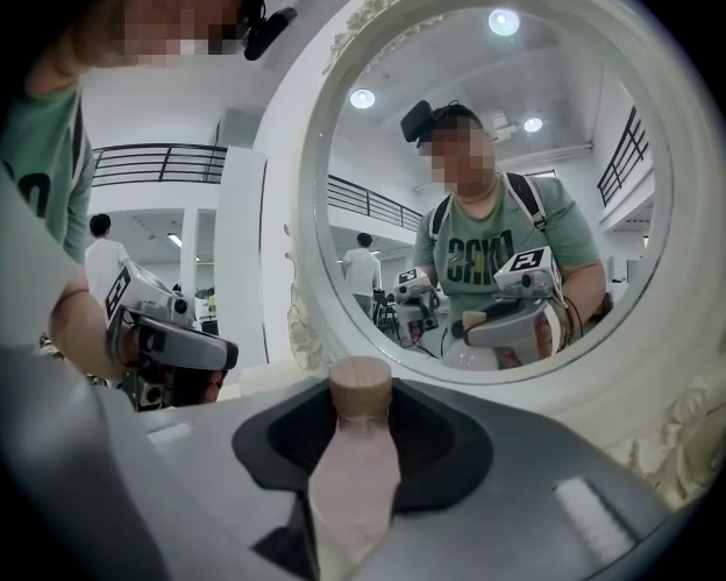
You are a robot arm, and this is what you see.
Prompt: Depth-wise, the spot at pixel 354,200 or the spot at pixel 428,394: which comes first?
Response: The spot at pixel 428,394

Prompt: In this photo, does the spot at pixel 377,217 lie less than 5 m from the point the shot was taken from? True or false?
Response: True

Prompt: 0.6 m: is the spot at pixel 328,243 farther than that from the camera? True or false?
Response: False

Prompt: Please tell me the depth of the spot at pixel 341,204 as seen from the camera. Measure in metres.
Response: 3.459 m

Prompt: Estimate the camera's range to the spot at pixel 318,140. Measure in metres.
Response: 0.293 m

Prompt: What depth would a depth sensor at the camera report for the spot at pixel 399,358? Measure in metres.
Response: 0.194 m

